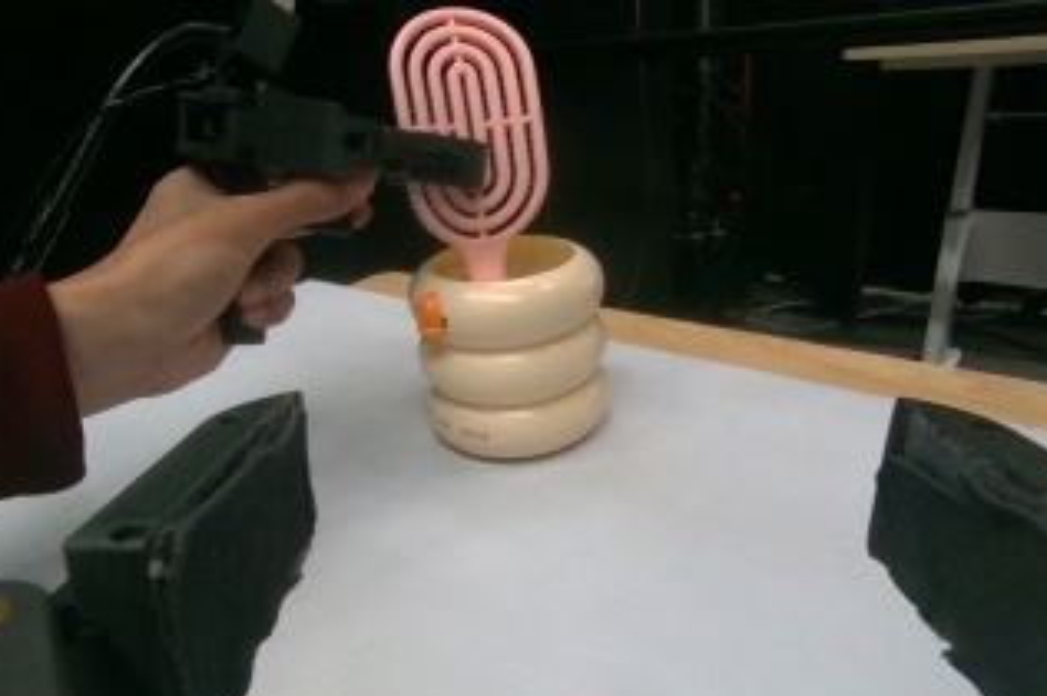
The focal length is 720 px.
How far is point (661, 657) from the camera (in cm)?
26.2
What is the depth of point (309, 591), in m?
0.31
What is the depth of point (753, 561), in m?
0.30
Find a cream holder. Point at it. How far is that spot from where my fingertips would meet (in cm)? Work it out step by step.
Where the fingertips would meet: pixel (575, 452), depth ≈ 11.2 cm
Cream holder: pixel (511, 333), depth ≈ 34.9 cm
Forward = object depth - fingertip depth = 34.9 - 11.2 = 23.7 cm
Right of the fingertips ≈ -1.2 cm
Down from the fingertips ≈ -4.0 cm
Distance = sqrt(forward^2 + right^2 + down^2) = sqrt(23.7^2 + (-1.2)^2 + (-4.0)^2) = 24.1 cm
